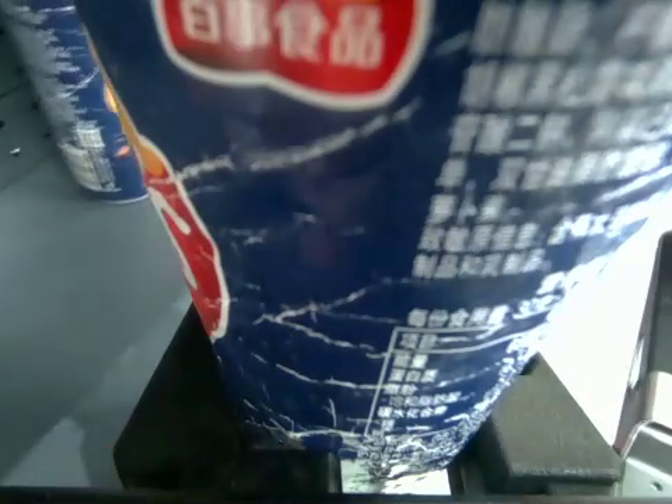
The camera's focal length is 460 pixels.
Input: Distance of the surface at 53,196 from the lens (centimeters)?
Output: 28.9 cm
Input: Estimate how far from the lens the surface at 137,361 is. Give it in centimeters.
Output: 23.2 cm
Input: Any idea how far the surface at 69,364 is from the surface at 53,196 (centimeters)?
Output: 12.5 cm
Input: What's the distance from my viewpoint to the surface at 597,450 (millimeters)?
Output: 71 mm
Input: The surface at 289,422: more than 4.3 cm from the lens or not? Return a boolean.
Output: true
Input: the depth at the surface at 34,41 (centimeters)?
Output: 21.3 cm
